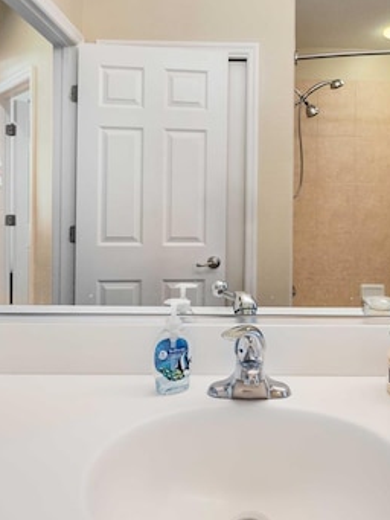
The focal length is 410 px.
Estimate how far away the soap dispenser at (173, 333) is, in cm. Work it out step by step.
Edge pixels: (180, 284), (180, 392)
Physical size ≈ 19.8 cm
Size in the image = 392 - 284 = 108 px
Depth = focal length × physical size / size in the image = 410 × 19.8 / 108 = 75.2 cm
